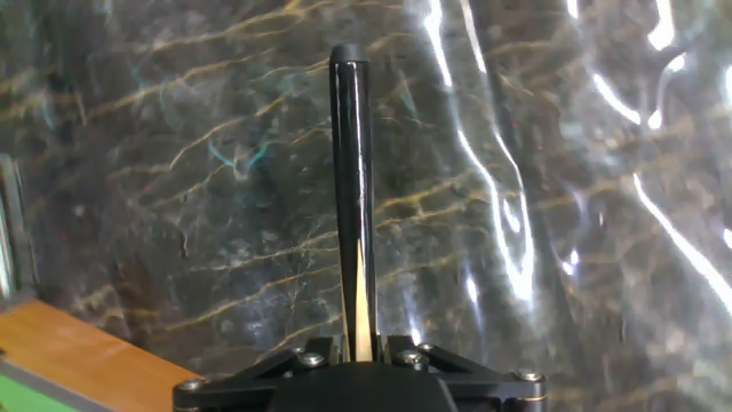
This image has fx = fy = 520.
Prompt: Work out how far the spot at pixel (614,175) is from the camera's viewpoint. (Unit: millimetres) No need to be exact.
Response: 334 mm

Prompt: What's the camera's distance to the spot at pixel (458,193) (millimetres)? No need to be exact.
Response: 337 mm

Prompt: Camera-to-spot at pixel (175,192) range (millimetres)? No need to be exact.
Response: 338 mm

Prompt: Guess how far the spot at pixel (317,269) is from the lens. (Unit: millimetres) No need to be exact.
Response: 346 mm

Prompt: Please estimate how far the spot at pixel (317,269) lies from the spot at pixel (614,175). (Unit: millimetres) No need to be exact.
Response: 203 mm

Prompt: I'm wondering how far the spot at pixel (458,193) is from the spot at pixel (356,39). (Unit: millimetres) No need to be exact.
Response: 118 mm

